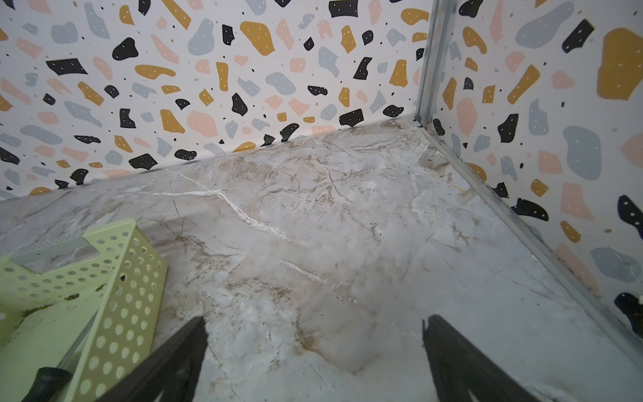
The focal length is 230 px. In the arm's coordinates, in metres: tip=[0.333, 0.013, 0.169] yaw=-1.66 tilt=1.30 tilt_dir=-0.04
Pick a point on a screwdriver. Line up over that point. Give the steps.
Screwdriver: pixel (52, 377)
Where the gripper would land: (340, 396)
Offset right in the image: about -0.282 m
Offset up in the image: about 0.018 m
Image right, in the arm's axes = (cos(yaw), sin(yaw)) = (cos(-1.66), sin(-1.66)) = (-0.089, -0.996)
Image up, in the arm's axes = (-sin(yaw), cos(yaw)) = (0.996, -0.089)
Move = offset right * image right + offset up * image up = -0.282 * (-0.089, -0.996) + 0.018 * (0.996, -0.089) = (0.043, 0.279) m
New position = tip + move = (0.333, 0.013) + (0.043, 0.279) = (0.376, 0.292) m
Length of the move = sqrt(0.043^2 + 0.279^2) = 0.282 m
Lined up before moving (within 0.02 m)? 0.282 >= 0.02, so no
